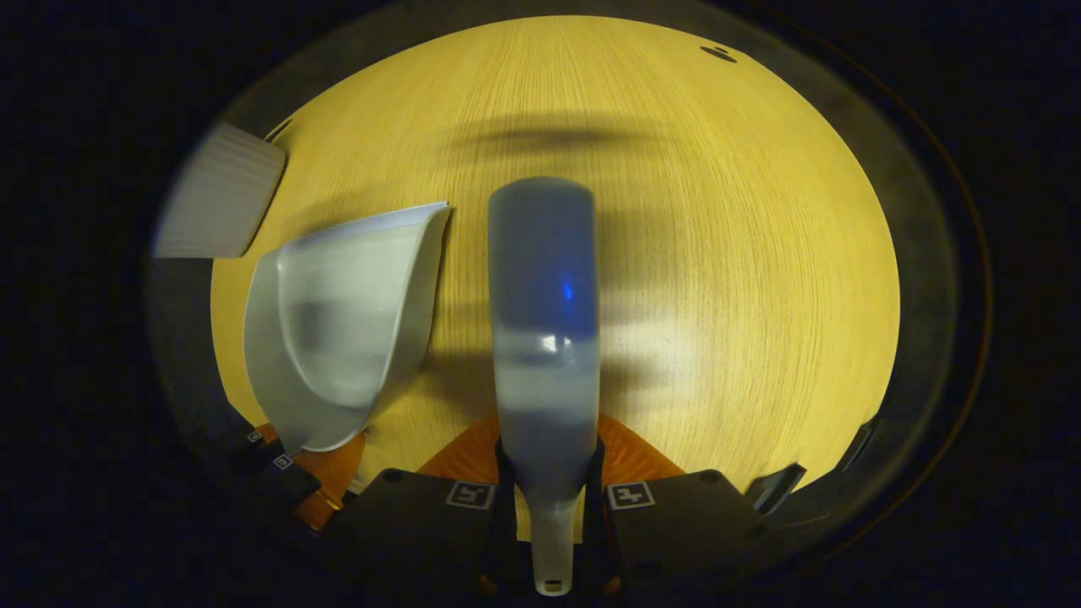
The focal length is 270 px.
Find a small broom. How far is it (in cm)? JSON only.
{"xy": [545, 321], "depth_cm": 7.9}
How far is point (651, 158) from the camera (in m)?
0.13
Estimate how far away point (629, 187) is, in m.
0.13
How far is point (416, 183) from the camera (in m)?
0.15
